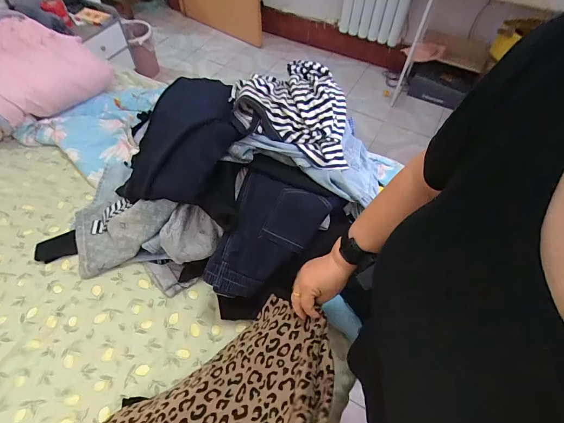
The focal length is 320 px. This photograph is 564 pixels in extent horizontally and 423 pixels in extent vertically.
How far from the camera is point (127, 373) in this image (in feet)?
2.165

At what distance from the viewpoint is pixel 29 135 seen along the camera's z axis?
1007mm

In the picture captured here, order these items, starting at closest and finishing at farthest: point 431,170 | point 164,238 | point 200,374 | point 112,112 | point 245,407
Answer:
point 431,170, point 245,407, point 200,374, point 164,238, point 112,112

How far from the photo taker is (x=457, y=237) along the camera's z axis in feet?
1.131

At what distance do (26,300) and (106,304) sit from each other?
180mm

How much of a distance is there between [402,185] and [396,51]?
2.101m

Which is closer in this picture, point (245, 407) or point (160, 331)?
point (245, 407)

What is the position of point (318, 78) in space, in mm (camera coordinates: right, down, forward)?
(79, -291, 693)

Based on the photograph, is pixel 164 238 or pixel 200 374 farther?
pixel 164 238

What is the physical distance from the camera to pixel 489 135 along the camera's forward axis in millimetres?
296

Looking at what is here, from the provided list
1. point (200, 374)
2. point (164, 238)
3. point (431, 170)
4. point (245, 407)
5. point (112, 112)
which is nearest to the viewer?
point (431, 170)

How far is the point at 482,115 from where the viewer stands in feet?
0.944

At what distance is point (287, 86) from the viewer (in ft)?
2.281

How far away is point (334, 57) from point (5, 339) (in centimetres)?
236.9

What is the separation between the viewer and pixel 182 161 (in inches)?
24.42

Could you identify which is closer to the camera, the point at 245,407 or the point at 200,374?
the point at 245,407

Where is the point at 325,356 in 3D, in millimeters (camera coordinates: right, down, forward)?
(73, 243, 533)

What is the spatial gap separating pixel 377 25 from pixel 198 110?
2211 mm

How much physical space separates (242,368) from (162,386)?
0.206 metres

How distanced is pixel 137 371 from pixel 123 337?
83 mm

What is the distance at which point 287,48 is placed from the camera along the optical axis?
242.5 cm

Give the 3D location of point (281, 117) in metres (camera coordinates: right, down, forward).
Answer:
(-0.002, -0.190, 0.644)

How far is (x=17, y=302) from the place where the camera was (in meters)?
0.735
